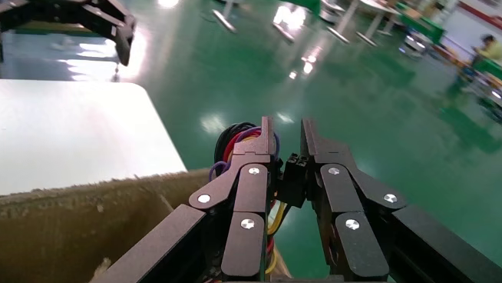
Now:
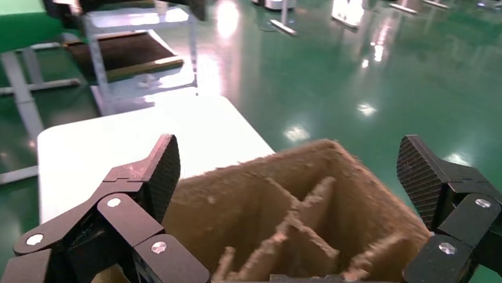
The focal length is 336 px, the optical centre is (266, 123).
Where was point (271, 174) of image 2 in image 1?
[164, 192]
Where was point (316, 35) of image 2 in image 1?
[254, 38]
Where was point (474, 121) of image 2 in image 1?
[369, 153]
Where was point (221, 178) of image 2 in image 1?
[115, 189]
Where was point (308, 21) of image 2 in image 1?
[249, 20]
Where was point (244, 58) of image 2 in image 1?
[177, 42]
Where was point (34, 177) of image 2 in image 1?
out of view
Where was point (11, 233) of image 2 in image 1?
out of view
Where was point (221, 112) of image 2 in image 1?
[136, 104]
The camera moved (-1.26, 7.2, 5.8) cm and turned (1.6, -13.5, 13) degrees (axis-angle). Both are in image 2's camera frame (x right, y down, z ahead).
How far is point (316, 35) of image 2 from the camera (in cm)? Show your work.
Match in image 1: (254, 38)
Lens distortion: small
With the camera's turn undone = (254, 38) rotated by (-1.6, 13.5, -13) degrees = (315, 43)
Parallax in y = 43 - 35 = 8 px, too small to triangulate
Depth ≈ 398.7 cm
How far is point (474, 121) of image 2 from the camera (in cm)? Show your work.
Match in image 1: (369, 153)
Lens distortion: small
With the camera's turn undone = (369, 153) rotated by (-1.6, 13.5, -13) degrees = (470, 130)
Parallax in y = 130 - 121 = 9 px, too small to triangulate
Depth ≈ 263.2 cm
